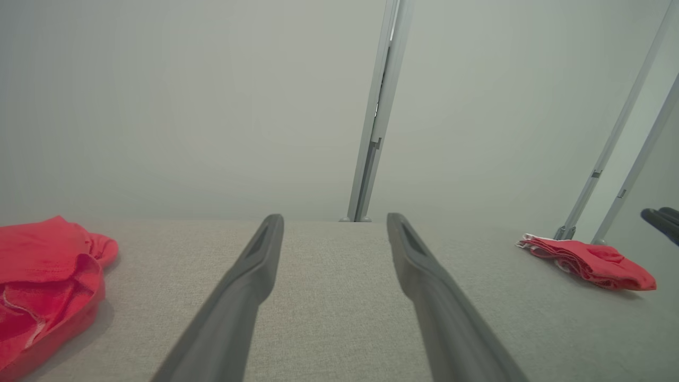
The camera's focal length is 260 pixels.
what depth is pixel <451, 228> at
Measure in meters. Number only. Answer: 0.558
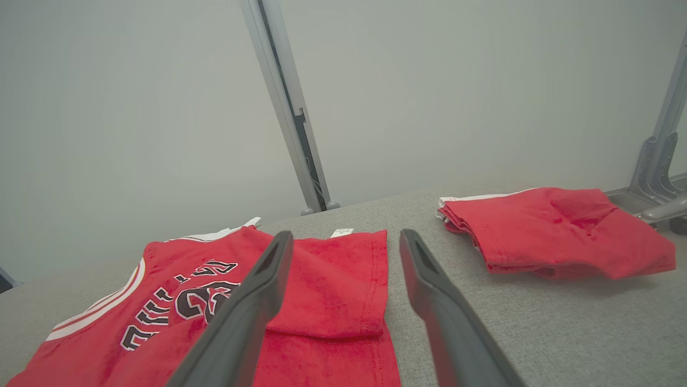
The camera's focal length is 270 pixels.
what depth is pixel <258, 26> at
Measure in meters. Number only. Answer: 0.558
